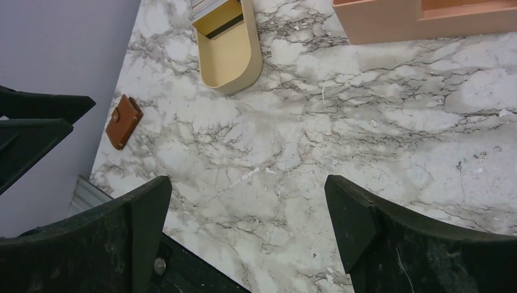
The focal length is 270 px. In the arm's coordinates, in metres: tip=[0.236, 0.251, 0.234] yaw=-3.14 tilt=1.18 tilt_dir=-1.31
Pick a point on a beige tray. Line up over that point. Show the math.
Beige tray: at (230, 54)
Where the gripper would land: (346, 195)
Error right in the picture ≈ -0.175 m
Error up in the picture ≈ 0.247 m
Picture right, in the arm's axes = (cos(yaw), sin(yaw)) = (cos(-3.14), sin(-3.14)) = (-1.000, -0.002)
Picture up, in the arm's axes = (-sin(yaw), cos(yaw)) = (0.002, -1.000)
Move = error right · picture right + error up · picture up = -0.175 · (-1.000, -0.002) + 0.247 · (0.002, -1.000) = (0.175, -0.247) m
New position = tip + move = (0.236, 0.251) + (0.175, -0.247) = (0.411, 0.004) m
Distance to move = √(0.175² + (-0.247)²) = 0.303 m
Lined up before the move (within 0.02 m)? 0.303 ≥ 0.02, so no
